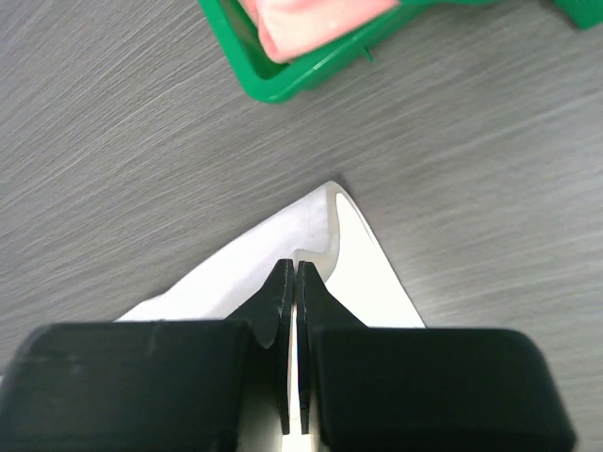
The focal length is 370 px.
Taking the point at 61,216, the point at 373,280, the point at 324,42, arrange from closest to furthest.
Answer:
the point at 324,42
the point at 373,280
the point at 61,216

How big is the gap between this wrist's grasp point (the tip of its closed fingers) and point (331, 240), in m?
0.107

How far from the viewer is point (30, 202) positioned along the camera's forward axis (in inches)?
14.95

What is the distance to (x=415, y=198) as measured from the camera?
236 millimetres

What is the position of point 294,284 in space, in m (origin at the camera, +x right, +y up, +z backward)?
(-0.003, -0.019, -0.116)

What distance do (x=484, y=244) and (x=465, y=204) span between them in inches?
1.06

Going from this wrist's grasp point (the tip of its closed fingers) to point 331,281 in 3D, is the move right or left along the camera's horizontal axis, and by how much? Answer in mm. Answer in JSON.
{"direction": "right", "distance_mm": 23}

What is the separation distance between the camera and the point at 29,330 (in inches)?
16.35

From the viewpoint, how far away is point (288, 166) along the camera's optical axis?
26.5 cm

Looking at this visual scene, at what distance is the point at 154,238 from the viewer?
0.324 metres

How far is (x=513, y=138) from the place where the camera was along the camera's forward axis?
0.691ft

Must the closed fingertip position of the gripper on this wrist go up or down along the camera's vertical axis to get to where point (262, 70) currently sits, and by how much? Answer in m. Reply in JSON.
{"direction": "up", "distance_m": 0.103}

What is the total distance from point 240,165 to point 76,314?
0.255 meters

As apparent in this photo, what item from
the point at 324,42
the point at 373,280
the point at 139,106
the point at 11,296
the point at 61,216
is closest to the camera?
the point at 324,42

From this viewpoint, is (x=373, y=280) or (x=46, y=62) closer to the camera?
(x=373, y=280)

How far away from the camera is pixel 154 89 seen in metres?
0.299

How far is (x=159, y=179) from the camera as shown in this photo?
311mm

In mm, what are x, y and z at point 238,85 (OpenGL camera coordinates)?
(-47, 103, -270)

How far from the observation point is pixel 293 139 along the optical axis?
0.856 feet

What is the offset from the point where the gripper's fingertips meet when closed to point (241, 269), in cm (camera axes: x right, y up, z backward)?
(-4.5, -1.7, -14.1)

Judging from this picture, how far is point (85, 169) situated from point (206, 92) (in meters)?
0.152

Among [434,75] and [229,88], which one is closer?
[434,75]

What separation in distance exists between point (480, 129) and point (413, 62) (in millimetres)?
57

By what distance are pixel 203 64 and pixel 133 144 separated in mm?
96

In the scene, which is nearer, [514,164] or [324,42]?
[324,42]

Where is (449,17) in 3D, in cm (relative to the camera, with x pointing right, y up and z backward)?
(8.6, 12.1, -21.3)

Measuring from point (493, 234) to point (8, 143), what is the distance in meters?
0.457
